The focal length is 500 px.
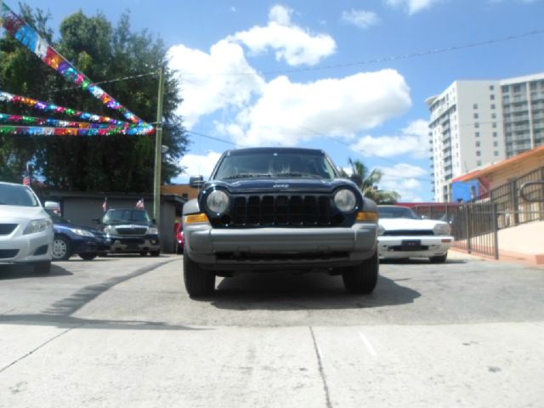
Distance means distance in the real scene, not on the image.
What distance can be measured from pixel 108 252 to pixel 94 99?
44.7ft

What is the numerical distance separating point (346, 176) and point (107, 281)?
3562 mm

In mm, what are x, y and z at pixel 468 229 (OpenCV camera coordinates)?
(4868, 620, 12453)

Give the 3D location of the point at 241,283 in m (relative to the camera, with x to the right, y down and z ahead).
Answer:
(-0.41, 1.07, 6.77)

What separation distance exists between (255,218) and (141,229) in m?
12.0

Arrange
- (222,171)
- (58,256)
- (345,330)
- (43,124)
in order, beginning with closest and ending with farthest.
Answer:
1. (345,330)
2. (222,171)
3. (58,256)
4. (43,124)

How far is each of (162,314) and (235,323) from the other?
2.77ft

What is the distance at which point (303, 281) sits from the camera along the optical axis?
6.89 m

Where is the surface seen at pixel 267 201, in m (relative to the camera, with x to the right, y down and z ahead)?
(-0.05, -0.02, 4.92)

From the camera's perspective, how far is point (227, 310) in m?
4.93

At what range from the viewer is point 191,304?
522 cm

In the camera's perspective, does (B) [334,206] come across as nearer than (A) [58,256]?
Yes

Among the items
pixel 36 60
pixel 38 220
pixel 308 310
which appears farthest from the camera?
pixel 36 60

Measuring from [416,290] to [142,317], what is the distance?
3.17 metres

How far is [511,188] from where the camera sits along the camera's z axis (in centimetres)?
1462

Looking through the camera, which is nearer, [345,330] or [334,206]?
[345,330]

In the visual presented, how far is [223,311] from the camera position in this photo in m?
4.89

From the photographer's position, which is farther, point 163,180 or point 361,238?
point 163,180

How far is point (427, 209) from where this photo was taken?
16.3 meters

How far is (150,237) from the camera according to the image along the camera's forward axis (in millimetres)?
16281

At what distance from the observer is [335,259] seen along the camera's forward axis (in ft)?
16.0

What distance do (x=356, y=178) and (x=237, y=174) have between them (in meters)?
1.43

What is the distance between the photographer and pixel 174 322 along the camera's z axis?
449cm
